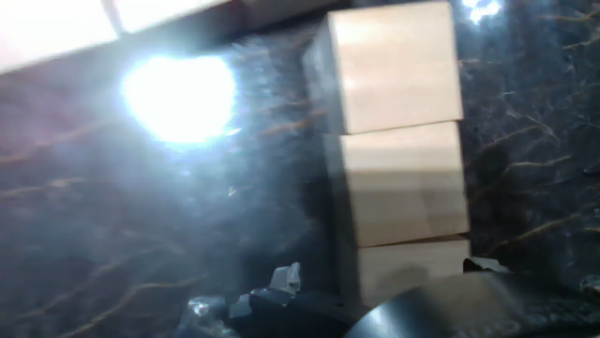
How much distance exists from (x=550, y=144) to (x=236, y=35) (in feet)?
0.720

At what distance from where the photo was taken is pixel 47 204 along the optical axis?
0.254m

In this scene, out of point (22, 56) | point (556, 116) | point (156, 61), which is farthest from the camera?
point (556, 116)

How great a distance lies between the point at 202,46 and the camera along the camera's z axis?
253 mm

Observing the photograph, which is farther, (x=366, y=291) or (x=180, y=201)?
(x=180, y=201)

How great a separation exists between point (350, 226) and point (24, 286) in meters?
0.200

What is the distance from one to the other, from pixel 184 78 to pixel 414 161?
14.4 cm

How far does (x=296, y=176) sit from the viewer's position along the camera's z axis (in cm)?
27.0

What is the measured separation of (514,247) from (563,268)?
41 millimetres

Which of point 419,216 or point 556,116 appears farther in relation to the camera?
point 556,116

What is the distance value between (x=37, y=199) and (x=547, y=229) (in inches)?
12.99

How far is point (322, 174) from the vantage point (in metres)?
0.272

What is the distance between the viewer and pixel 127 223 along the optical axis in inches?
10.26

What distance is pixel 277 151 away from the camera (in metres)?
0.267

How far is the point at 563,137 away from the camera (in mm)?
289

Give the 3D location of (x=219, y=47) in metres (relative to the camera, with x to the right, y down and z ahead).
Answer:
(-0.052, -0.075, 0.256)

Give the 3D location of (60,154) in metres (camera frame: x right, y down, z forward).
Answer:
(-0.145, -0.010, 0.252)

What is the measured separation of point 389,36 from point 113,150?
17.1cm

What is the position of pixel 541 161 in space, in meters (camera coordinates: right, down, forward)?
(0.160, -0.007, 0.289)

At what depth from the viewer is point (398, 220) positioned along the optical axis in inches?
8.69

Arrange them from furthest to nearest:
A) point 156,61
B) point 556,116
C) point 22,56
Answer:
1. point 556,116
2. point 156,61
3. point 22,56

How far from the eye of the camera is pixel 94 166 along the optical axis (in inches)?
10.03

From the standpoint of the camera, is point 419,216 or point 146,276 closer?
point 419,216
